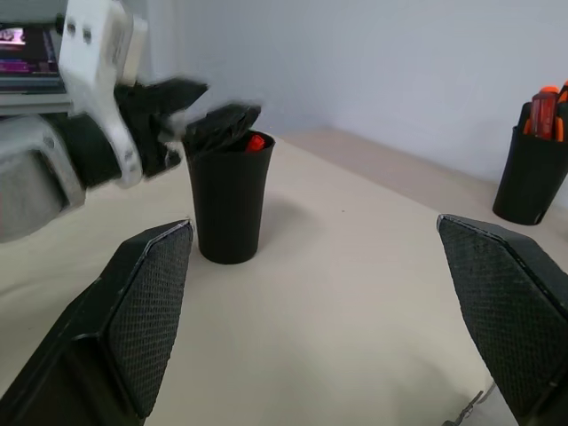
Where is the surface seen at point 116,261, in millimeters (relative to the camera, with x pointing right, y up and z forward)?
(-33, -10, 70)

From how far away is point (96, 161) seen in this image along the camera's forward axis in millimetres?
209

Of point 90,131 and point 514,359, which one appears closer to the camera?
point 514,359

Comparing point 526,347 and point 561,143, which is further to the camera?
point 561,143

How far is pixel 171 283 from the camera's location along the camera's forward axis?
84 mm

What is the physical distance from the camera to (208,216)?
11.93 inches

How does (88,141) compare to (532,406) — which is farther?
(88,141)

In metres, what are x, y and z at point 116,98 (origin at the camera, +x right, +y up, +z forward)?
(-0.096, 0.068, 0.205)

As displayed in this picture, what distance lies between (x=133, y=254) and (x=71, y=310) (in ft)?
0.051

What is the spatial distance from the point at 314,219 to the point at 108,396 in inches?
14.27

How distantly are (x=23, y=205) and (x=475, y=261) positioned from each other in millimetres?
209

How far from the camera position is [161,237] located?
8.2 cm

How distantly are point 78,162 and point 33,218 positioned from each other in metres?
0.040

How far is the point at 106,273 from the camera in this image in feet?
0.219

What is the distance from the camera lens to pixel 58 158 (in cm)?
19.3

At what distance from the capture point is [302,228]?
0.394 meters

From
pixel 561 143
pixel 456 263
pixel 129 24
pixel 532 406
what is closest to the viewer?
pixel 532 406

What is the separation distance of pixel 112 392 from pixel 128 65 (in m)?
0.196

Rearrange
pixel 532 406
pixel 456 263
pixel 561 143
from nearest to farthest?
pixel 532 406 → pixel 456 263 → pixel 561 143

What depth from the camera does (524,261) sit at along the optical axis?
0.068m

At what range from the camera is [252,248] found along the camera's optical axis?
1.107 feet

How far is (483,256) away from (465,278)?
0.035 feet

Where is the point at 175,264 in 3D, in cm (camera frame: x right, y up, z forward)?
(-2.6, -1.3, 8.7)
